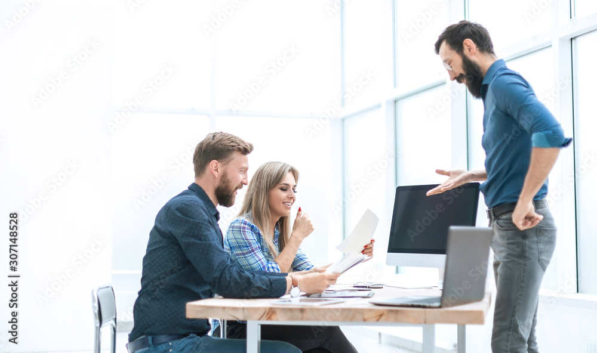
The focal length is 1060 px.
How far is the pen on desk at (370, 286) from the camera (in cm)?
424.4
